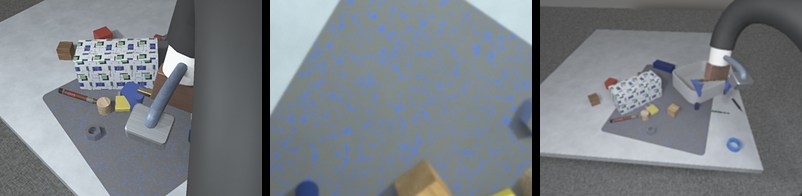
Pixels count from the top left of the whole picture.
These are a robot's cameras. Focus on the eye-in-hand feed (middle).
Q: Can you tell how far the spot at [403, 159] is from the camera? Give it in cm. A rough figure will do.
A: 35 cm.
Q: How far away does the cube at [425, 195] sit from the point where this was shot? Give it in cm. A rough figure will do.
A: 33 cm.
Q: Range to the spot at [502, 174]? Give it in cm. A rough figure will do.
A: 38 cm.
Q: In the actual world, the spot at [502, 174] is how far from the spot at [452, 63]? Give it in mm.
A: 130 mm.
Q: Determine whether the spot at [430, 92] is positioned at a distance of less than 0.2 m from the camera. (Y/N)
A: N.
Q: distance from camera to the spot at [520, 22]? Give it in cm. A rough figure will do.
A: 32 cm.
